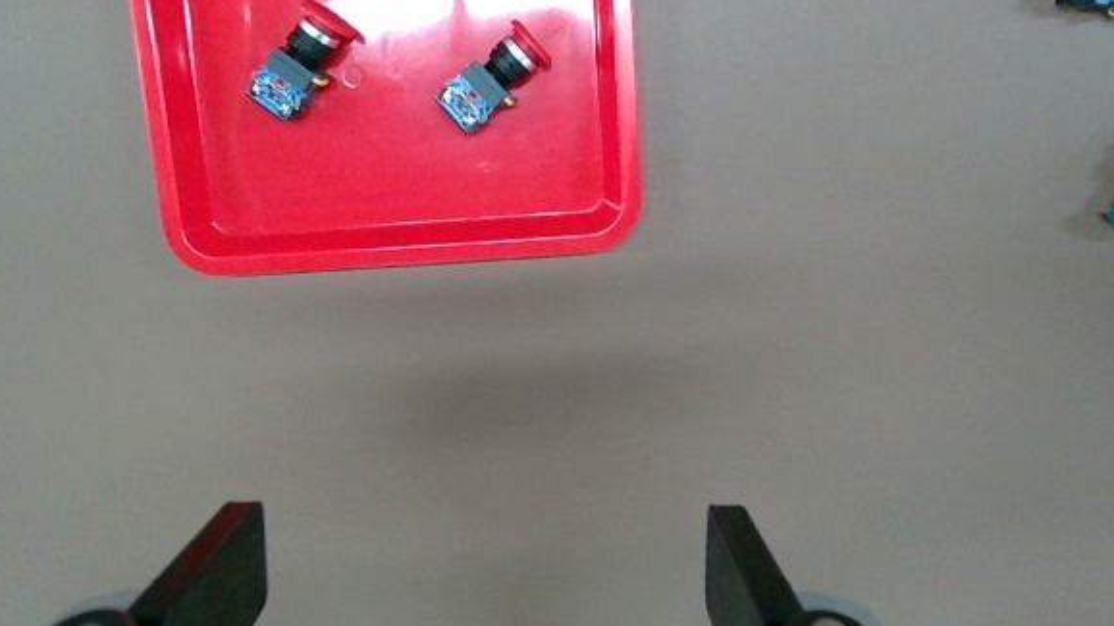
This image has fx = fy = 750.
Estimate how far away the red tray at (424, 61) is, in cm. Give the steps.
True size ≈ 32.8 cm
Endpoints: (143, 80), (633, 48)
Apparent size = sqrt((633 - 143)^2 + (80 - 48)^2) = 491 px
Depth = focal length * true size / apparent size = 750 * 32.8 / 491 = 50.1 cm
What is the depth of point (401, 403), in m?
0.565
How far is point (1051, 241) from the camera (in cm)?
54.7
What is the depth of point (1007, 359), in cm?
56.2
